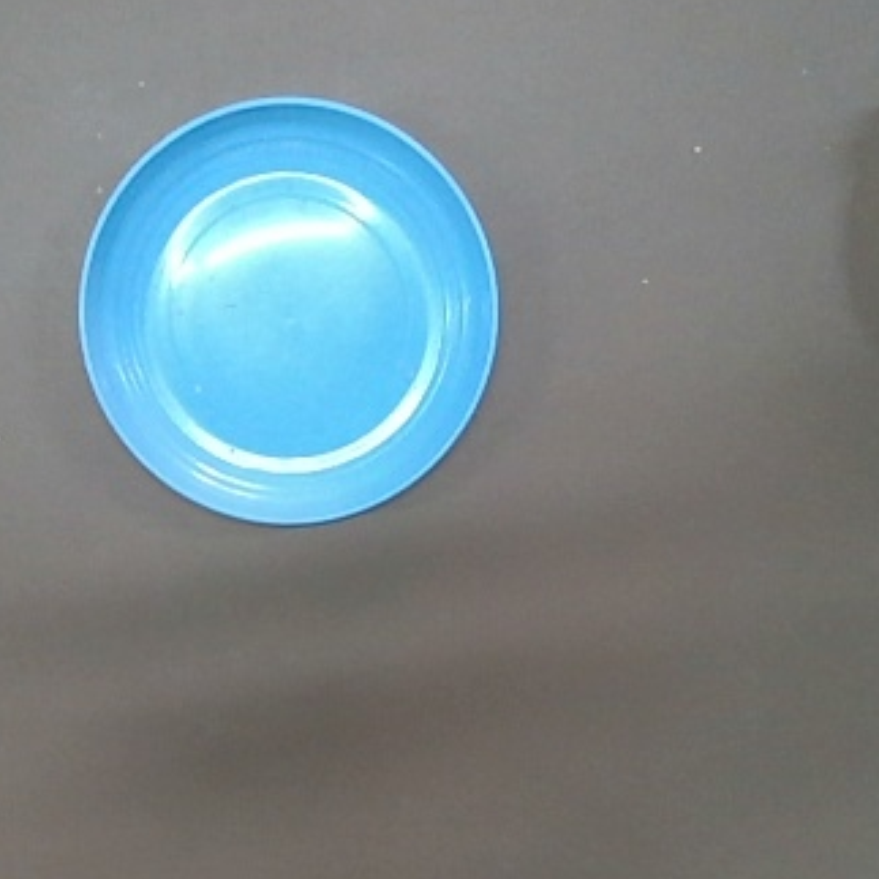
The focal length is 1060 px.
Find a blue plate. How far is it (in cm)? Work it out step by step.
Position in the image: (289, 287)
Opposite edges: (288, 99), (288, 523)
Span in pixels = 523 - 99 = 424 px
Real span ~ 19.9 cm
Distance = focal length * real span / span in pixels = 1060 * 19.9 / 424 = 49.8 cm
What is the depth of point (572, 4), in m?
0.495
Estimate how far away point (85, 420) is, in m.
0.530
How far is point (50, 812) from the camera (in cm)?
57.2
